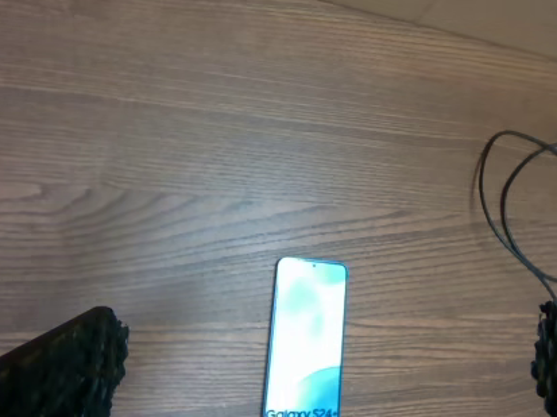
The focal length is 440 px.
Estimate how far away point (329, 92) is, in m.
0.52
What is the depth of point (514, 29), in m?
0.61
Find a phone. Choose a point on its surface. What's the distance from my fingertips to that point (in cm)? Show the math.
Where the fingertips would meet: at (330, 330), depth ≈ 9.5 cm
Phone: at (308, 320), depth ≈ 43.6 cm
Ahead = object depth - fingertip depth = 43.6 - 9.5 = 34.1 cm
Right of the fingertips ≈ -2.5 cm
Down from the fingertips ≈ 11.1 cm
Straight-line distance = √(ahead² + right² + down²) = √(34.1² + (-2.5)² + 11.1²) = 35.9 cm
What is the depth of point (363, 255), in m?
0.48
